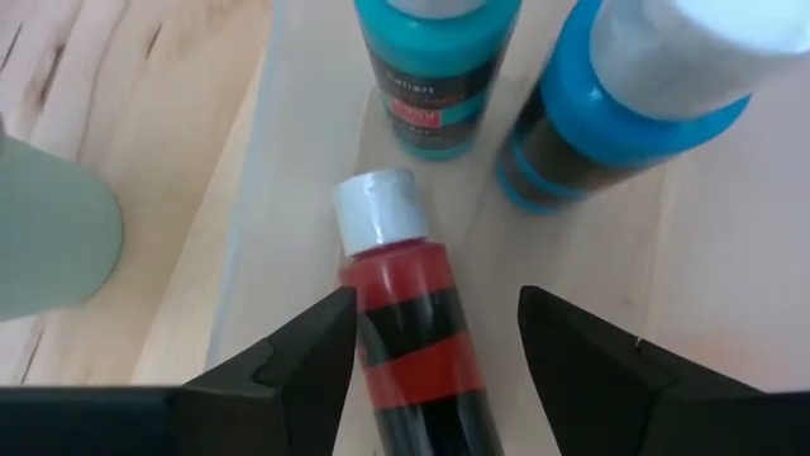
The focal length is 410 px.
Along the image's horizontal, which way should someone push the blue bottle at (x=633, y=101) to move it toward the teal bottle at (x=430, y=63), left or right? left
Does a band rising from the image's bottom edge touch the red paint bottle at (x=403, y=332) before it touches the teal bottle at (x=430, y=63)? yes
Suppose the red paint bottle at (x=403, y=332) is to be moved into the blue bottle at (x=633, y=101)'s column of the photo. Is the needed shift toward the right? yes
